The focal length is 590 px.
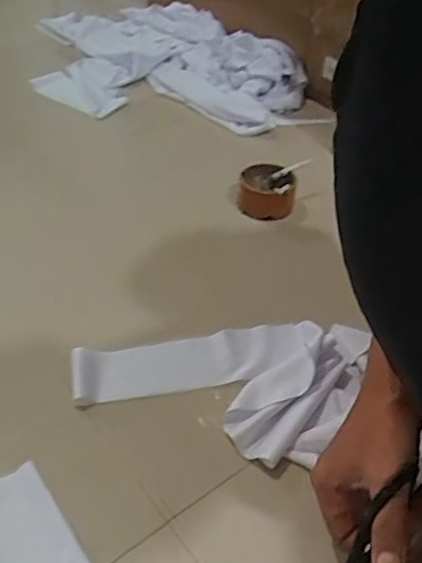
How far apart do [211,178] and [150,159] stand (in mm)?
146

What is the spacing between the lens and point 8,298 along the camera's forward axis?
1.246 m

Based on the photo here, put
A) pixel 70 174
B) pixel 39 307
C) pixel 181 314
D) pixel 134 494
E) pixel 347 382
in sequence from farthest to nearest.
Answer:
pixel 39 307
pixel 70 174
pixel 181 314
pixel 347 382
pixel 134 494

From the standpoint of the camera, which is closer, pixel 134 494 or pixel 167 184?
pixel 134 494

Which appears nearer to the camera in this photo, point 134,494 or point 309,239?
point 134,494

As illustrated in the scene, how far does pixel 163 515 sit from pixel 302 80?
89.5cm

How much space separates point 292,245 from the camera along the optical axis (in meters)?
0.843

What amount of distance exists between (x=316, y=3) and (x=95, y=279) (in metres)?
0.718

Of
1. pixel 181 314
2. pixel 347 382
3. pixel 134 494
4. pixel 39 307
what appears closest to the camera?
pixel 134 494

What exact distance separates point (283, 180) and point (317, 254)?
0.118 meters

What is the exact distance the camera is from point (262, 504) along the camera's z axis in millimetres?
523

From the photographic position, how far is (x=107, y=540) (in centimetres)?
48.9

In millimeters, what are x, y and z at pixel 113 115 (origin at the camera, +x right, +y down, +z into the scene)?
(-183, -313, 1083)

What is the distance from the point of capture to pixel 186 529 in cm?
50.3

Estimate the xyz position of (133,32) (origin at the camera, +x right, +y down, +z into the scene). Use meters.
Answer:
(-0.178, -0.575, 1.322)

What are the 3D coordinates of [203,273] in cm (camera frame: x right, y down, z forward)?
(-1.0, -1.1, 80.6)

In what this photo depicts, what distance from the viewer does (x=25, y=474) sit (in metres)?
0.518

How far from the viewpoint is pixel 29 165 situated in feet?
3.669

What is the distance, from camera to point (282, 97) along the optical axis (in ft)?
3.673

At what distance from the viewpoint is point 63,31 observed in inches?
52.99

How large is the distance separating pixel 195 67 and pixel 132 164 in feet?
0.775

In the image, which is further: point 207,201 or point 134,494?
point 207,201

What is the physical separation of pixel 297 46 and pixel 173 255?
612 millimetres
